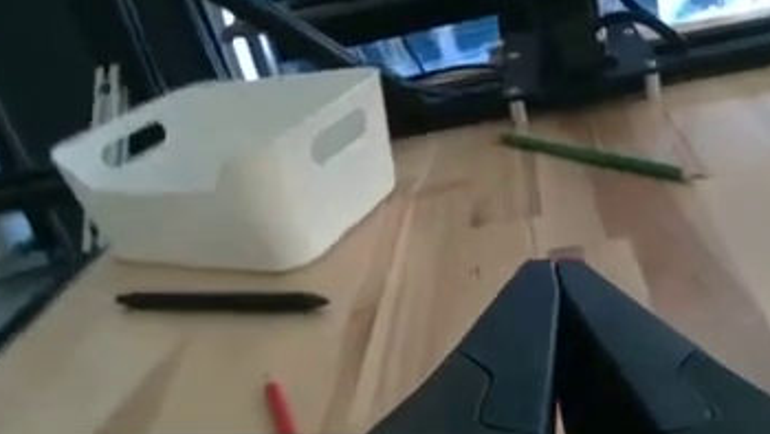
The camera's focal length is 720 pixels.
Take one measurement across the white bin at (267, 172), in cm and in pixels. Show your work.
Real size ≈ 20.0 cm
Edge pixels: (76, 193), (392, 161)
Size in pixels = √((392 − 76)² + (193 − 161)²) = 318 px
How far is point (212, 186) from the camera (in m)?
0.390
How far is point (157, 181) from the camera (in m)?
0.526
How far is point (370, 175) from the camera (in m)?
0.463
